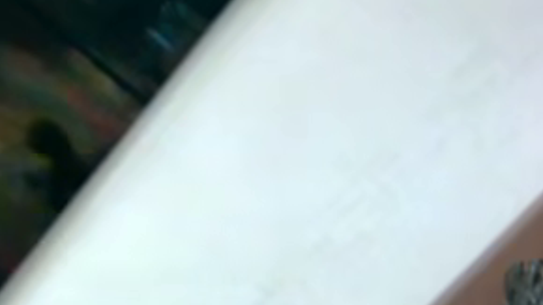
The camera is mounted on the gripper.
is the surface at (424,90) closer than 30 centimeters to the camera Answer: No
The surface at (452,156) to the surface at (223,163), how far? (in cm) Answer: 23.9 centimeters
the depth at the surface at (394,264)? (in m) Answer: 0.694 meters
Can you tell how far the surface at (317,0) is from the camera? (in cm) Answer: 62.7 centimeters
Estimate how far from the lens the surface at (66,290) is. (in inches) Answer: 27.1 inches
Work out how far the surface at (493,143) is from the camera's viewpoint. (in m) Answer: 0.668 meters
